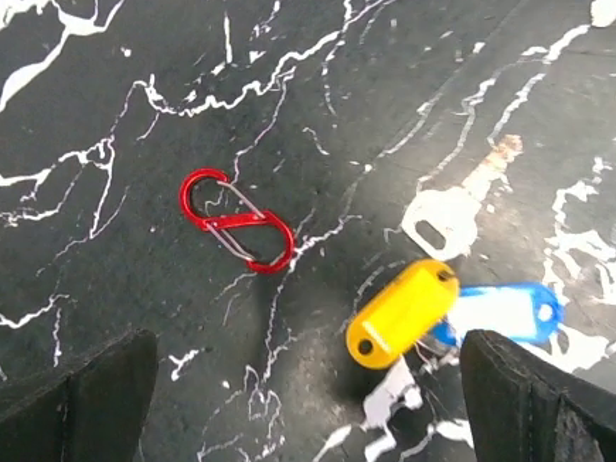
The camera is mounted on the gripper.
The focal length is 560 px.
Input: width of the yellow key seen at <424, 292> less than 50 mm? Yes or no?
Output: Yes.
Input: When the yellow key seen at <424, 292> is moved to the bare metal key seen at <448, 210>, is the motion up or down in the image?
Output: Up.
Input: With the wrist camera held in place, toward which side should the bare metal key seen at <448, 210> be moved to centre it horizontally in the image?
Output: Left.
